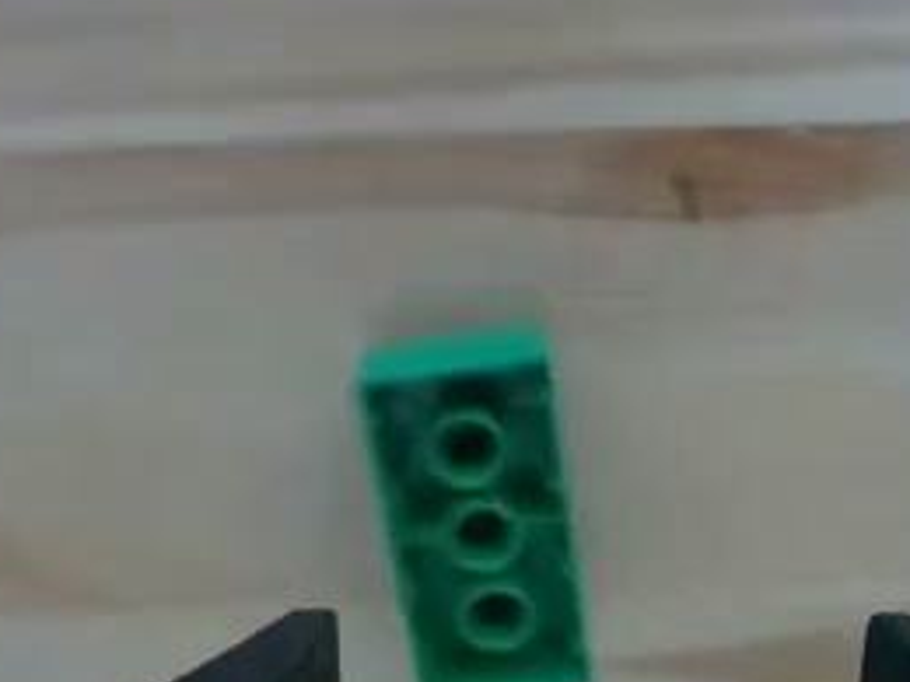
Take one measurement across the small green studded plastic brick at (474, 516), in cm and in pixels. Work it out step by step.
Physical span ≈ 3.3 cm
Edge pixels: (384, 529), (568, 504)
Apparent span = sqrt((568 - 384)^2 + (529 - 504)^2) = 186 px
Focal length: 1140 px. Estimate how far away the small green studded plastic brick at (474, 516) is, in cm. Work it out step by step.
Depth = focal length * physical span / apparent span = 1140 * 3.3 / 186 = 20.2 cm
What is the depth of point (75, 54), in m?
0.19
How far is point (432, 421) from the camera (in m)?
0.20
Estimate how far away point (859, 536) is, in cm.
23.0
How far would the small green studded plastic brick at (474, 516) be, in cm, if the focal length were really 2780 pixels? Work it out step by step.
Depth = focal length * physical span / apparent span = 2780 * 3.3 / 186 = 49.3 cm
